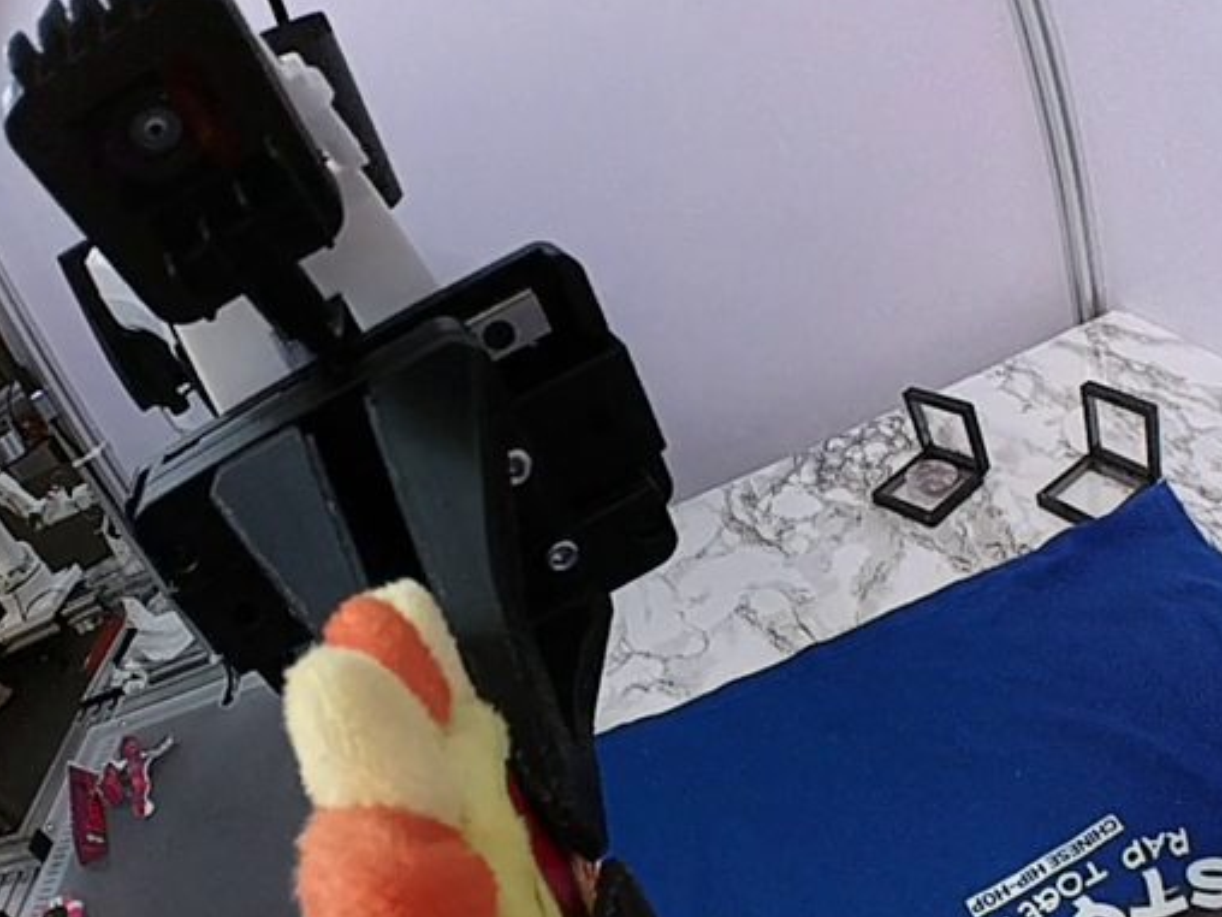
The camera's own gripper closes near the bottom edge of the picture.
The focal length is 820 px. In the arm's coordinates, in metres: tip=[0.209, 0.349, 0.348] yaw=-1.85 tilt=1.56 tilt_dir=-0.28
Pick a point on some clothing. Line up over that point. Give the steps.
Clothing: pixel (982, 826)
Where the gripper would land: (522, 897)
Error right in the image ~ 0.130 m
Error up in the image ~ 0.183 m
Image right, in the arm's axes = (cos(yaw), sin(yaw)) = (cos(-1.85), sin(-1.85)) = (-0.276, -0.961)
Image up, in the arm's axes = (-sin(yaw), cos(yaw)) = (0.961, -0.276)
Move = error right * image right + error up * image up = 0.130 * (-0.276, -0.961) + 0.183 * (0.961, -0.276) = (0.140, -0.175) m
New position = tip + move = (0.209, 0.349) + (0.140, -0.175) = (0.349, 0.174) m
Distance to move = sqrt(0.140**2 + (-0.175)**2) = 0.224 m
Lined up already (within 0.02 m)? 0.224 >= 0.02, so no
